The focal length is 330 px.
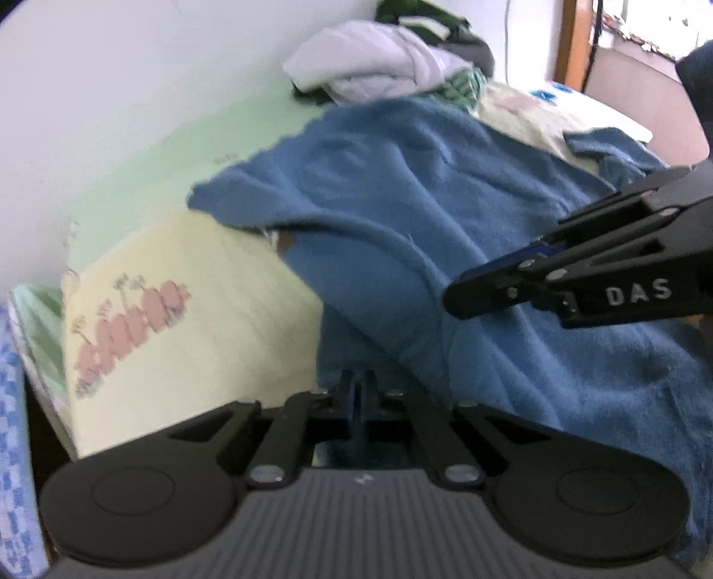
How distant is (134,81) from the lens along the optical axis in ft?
1.074

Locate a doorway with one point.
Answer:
(579,45)

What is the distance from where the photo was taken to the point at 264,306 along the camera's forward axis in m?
0.221

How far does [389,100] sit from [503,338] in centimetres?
32.8

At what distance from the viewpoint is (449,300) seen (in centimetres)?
15.2

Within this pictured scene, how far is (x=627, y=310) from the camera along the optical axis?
0.242ft

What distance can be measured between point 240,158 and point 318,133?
0.101 meters

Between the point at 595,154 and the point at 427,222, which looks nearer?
the point at 427,222

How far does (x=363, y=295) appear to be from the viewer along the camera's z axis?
0.626 feet

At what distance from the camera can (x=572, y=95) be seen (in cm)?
88.2

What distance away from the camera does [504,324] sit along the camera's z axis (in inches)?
6.91

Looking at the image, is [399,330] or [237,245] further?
[237,245]

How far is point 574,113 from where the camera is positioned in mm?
748

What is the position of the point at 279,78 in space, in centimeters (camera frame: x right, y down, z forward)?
(-15.5, -38.8, 48.9)

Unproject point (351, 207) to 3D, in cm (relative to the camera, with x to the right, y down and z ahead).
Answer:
(-1.2, -7.1, 26.5)

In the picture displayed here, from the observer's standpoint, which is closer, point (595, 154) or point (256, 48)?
point (595, 154)

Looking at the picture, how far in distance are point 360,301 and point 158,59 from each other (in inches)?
19.46

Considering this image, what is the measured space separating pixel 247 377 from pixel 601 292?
0.185 metres

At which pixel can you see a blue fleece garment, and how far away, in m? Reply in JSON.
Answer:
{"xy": [446, 214], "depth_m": 0.247}
